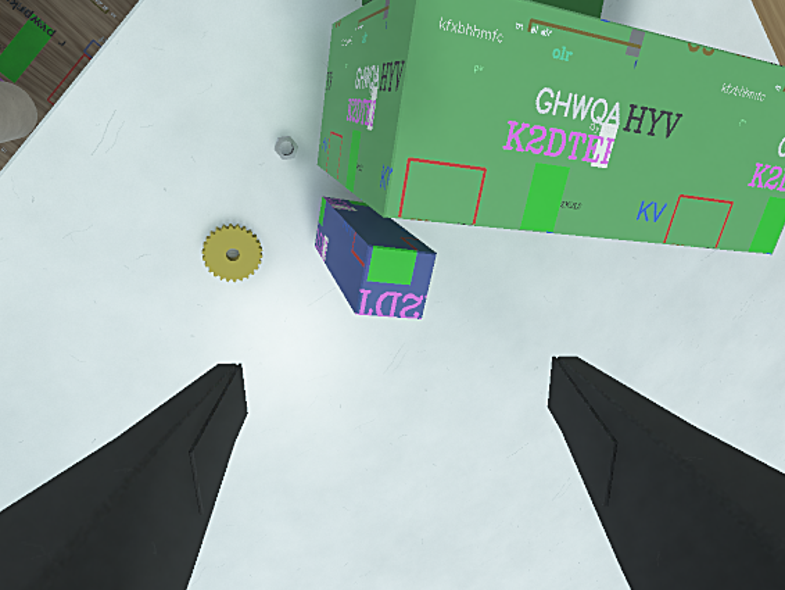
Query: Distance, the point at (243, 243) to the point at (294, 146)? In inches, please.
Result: 2.7 inches.
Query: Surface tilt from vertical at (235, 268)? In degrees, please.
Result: 89 degrees.
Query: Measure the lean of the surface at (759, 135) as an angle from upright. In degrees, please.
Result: 90 degrees.
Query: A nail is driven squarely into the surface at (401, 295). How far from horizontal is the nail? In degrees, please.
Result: 90 degrees.
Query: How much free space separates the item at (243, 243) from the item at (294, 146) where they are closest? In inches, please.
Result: 1.9 inches.
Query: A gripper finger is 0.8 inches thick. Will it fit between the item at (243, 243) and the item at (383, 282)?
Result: Yes.
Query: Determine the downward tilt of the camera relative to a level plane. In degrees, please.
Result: 63 degrees.
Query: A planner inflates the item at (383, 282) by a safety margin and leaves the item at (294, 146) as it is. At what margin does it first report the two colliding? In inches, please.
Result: 1.2 inches.
